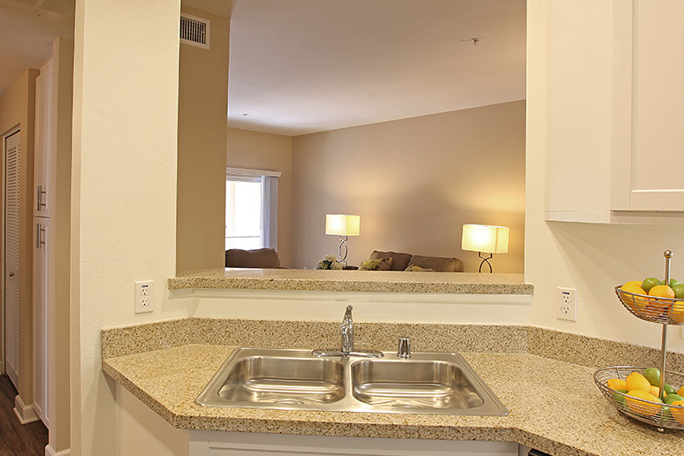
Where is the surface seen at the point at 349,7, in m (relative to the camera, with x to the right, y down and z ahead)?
(0.04, -1.23, 2.77)

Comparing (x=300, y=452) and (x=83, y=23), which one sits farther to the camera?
(x=83, y=23)

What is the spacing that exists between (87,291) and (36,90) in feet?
7.82

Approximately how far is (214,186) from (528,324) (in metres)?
1.72

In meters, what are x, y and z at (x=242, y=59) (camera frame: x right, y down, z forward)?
(-0.77, -1.29, 3.77)

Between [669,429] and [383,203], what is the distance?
5.40 metres

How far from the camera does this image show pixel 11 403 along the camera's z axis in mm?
3536

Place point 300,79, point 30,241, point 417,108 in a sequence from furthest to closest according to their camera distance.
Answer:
point 417,108
point 300,79
point 30,241

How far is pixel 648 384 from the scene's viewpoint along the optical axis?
4.08 feet

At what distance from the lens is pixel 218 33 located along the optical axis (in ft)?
9.16

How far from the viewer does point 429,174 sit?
19.8 feet

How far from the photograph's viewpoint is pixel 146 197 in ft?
5.37

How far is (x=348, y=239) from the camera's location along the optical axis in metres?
6.96

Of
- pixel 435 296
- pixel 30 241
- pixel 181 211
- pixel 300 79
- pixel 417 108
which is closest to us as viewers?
pixel 435 296

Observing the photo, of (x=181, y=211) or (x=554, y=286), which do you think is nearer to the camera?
(x=554, y=286)

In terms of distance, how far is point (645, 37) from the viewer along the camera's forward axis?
4.08 ft

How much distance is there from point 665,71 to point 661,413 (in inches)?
30.8

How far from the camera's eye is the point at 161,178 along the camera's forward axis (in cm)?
166

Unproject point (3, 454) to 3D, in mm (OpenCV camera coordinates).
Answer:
(-1972, 1314, 2853)

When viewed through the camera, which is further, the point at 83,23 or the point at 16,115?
the point at 16,115

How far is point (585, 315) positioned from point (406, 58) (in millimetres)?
2626

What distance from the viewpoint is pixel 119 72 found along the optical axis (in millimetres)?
1559

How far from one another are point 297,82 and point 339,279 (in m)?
3.03
